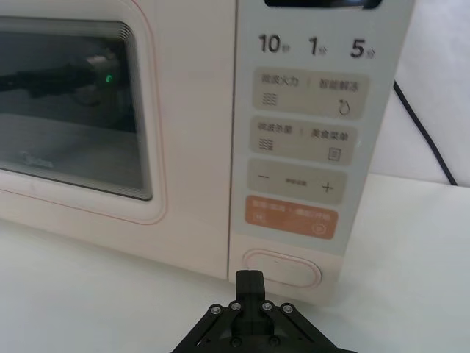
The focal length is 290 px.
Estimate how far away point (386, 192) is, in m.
0.41
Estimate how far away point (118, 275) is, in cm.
25.5
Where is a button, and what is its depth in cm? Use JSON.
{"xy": [283, 268], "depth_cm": 21.0}
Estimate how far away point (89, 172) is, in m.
0.24
